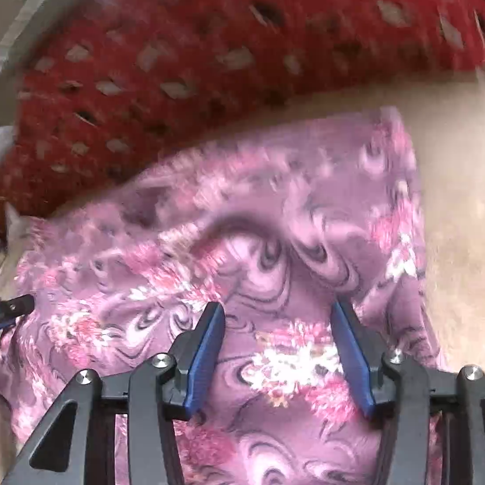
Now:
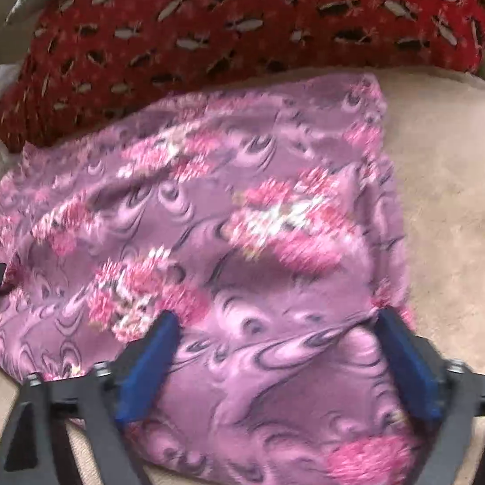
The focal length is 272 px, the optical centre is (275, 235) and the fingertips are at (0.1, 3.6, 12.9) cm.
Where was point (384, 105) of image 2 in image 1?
[412, 156]
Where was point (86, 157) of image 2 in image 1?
[90, 238]
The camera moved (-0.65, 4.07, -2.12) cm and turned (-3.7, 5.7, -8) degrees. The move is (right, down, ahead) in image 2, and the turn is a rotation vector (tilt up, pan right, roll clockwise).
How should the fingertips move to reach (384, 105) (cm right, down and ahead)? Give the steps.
In image 1: (412, 156)
Lens distortion: too large to triangulate
Estimated depth ~ 17.0 cm
Right of the camera ~ 8.0 cm
Down from the camera ~ -9.5 cm
From the fingertips = (right, down, depth) - fingertips = (8.0, -9.5, 17.0) - (0.1, 3.6, 12.9) = (7.9, -13.1, 4.1) cm
Would closing now pinch that exact spot? no
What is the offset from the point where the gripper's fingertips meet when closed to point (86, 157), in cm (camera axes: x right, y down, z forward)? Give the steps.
In image 1: (90, 238)
Lens distortion: too large to triangulate
Estimated depth ~ 21.2 cm
Right of the camera ~ -18.7 cm
Down from the camera ~ -7.7 cm
From the fingertips = (right, down, depth) - fingertips = (-18.7, -7.7, 21.2) - (0.1, 3.6, 12.9) = (-18.8, -11.3, 8.3) cm
Would closing now pinch that exact spot? no
